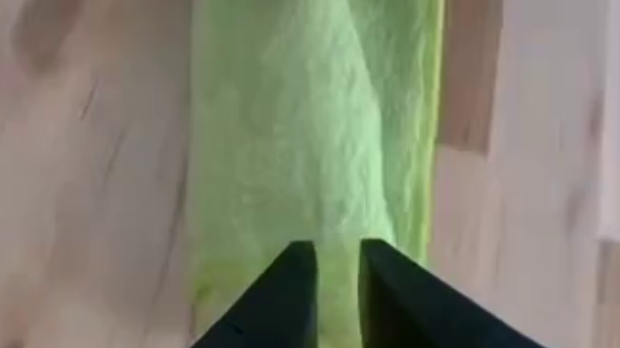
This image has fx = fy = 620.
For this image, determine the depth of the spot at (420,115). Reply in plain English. Seen from the camera, the spot at (420,115) lies at a depth of 21.2 cm.
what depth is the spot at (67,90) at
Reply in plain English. From the viewpoint of this photo, the spot at (67,90) is 18.8 cm away.
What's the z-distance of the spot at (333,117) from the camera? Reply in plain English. Relative to the camera, the spot at (333,117) sits at a depth of 20.1 cm.
